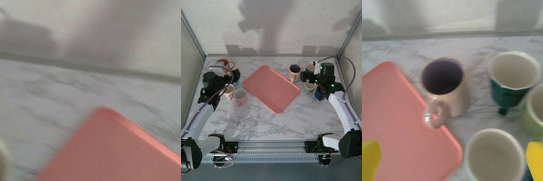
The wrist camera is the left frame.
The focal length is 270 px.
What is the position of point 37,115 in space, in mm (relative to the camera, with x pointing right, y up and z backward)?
(-89, -42, -440)

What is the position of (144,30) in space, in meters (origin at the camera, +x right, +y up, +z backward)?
(0.115, 0.128, -0.564)

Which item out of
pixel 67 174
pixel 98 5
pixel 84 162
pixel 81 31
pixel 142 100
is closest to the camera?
pixel 67 174

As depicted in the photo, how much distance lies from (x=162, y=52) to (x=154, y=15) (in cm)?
11.2

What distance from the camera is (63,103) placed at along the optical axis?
0.48 metres

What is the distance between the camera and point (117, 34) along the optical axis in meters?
0.56

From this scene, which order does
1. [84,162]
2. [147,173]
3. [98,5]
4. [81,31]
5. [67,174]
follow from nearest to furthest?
[67,174] → [84,162] → [147,173] → [98,5] → [81,31]

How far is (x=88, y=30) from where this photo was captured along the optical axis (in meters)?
0.54

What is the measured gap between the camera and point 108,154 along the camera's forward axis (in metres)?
0.44

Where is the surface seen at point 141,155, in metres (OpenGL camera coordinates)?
(0.087, -0.111, -0.463)

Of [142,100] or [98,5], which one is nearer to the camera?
[98,5]

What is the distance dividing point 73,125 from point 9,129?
0.11 meters

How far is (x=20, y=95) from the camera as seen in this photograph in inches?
17.95

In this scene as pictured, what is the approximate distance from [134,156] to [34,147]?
0.563 feet

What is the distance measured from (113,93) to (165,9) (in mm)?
200

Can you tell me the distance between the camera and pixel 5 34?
1.651 ft

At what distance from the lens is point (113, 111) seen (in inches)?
19.68

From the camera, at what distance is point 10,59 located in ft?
1.70

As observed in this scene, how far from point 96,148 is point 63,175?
0.08 meters

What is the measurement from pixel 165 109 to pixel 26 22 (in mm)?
341

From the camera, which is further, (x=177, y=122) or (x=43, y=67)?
(x=177, y=122)

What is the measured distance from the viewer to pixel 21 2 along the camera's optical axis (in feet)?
1.51

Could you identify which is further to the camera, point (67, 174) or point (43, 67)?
point (43, 67)
